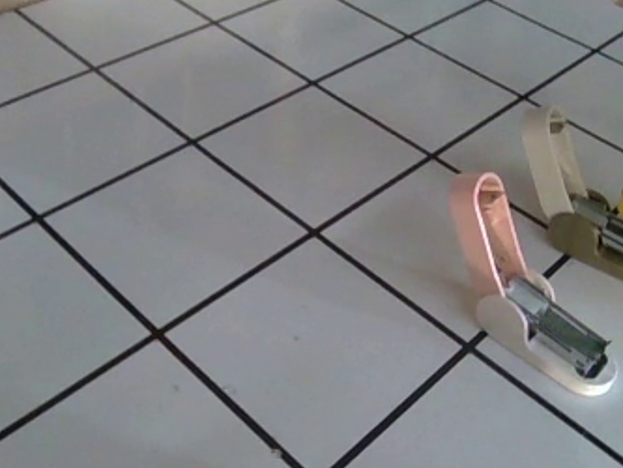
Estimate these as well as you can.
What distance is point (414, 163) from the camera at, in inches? approximately 17.1 inches
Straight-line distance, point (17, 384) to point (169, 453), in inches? approximately 2.9 inches
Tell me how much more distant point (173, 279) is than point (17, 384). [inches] approximately 1.9 inches
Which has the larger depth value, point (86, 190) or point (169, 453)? point (86, 190)
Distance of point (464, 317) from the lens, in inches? approximately 13.8 inches
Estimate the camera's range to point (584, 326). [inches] approximately 12.9 inches
